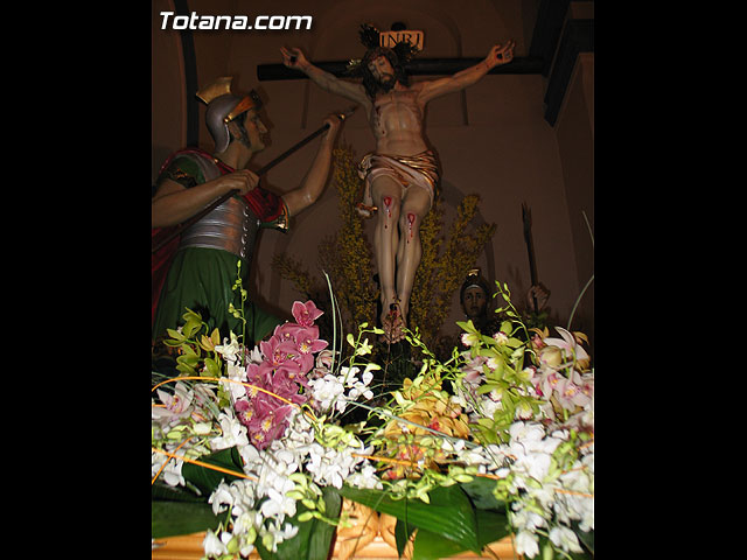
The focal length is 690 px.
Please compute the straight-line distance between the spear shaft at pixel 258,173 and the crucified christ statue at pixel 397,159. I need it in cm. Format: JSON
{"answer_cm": 72.9}
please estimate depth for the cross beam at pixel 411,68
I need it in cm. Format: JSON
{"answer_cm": 438.3}
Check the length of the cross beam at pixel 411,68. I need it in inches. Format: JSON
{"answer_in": 72.5}
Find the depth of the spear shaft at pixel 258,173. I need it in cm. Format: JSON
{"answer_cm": 304.7}
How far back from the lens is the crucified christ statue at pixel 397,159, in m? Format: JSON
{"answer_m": 3.399}
